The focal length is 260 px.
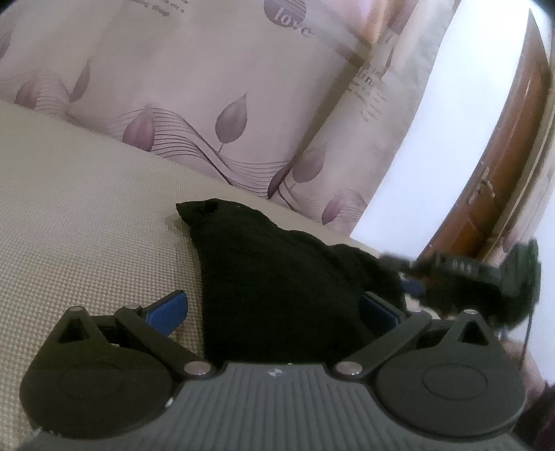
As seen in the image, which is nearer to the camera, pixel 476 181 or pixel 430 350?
pixel 430 350

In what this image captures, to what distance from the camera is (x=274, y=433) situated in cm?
4.0

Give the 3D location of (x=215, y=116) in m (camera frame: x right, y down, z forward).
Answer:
(-0.101, -0.204, 0.414)

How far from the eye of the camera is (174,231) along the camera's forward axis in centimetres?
25.7

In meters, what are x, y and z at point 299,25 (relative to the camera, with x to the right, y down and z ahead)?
(0.047, -0.375, 0.356)

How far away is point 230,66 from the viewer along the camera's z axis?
14.63 inches

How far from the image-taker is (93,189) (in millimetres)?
227

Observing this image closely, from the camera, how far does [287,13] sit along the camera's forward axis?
13.25 inches

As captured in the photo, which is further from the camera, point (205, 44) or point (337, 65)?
point (337, 65)

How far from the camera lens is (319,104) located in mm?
454

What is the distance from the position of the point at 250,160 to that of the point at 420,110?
0.453 metres

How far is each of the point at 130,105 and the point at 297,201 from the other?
37.4 cm

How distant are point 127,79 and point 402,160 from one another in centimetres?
64.0

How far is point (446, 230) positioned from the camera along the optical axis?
83.1cm

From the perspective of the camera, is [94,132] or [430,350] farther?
[94,132]

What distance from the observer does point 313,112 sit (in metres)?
0.459

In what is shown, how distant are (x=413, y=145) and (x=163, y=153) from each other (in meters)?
0.589

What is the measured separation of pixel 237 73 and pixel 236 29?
0.274 ft

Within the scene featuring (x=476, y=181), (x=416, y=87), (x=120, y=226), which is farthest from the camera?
(x=476, y=181)

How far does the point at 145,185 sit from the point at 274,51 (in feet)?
1.035

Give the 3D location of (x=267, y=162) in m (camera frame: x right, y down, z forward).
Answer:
(-0.011, -0.137, 0.491)

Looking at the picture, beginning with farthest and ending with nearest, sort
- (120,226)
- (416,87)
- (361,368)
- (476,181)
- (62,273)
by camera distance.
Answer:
(476,181) > (416,87) > (120,226) > (62,273) > (361,368)

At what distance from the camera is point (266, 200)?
0.522 m
